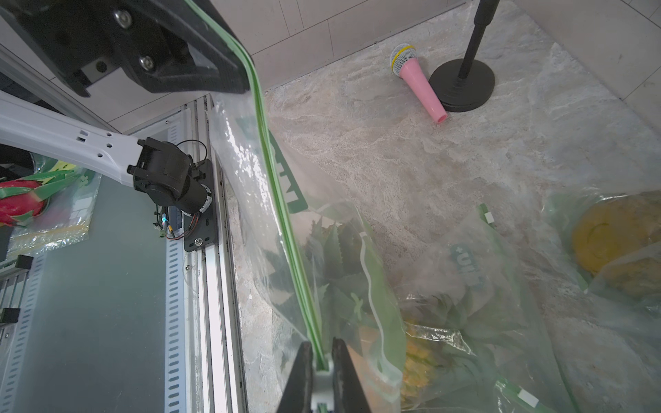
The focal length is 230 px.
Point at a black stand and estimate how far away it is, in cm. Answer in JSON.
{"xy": [462, 81], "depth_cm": 44.5}
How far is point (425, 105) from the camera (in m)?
0.45
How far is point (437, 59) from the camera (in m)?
0.50
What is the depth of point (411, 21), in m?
0.61
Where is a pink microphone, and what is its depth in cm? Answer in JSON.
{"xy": [405, 65], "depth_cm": 46.6}
